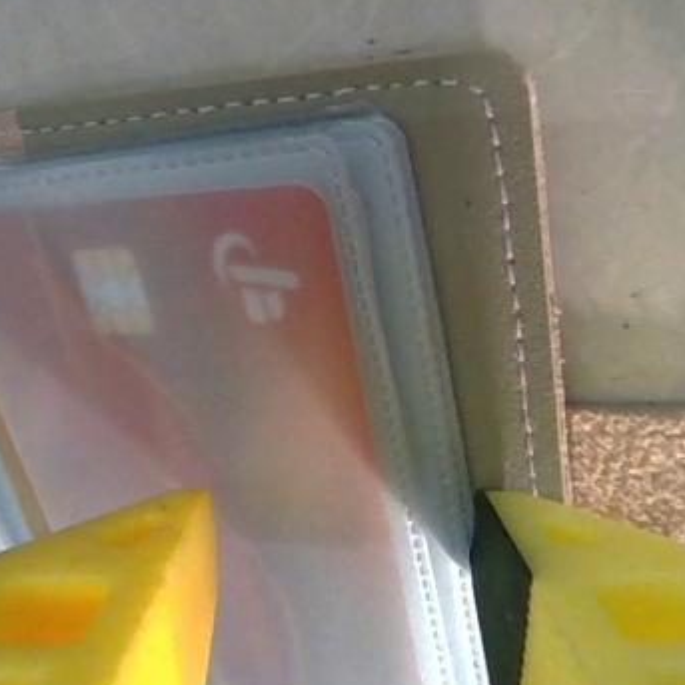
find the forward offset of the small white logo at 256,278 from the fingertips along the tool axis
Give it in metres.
Around 0.006 metres to go.
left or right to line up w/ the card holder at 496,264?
That's right.
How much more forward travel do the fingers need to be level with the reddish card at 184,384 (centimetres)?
Close to 0.8 centimetres.
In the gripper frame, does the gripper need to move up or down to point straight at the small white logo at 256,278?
Shift up.
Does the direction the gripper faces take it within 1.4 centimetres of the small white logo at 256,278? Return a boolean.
false
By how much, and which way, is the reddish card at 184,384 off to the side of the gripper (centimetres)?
For the reddish card at 184,384: 1.9 centimetres left.
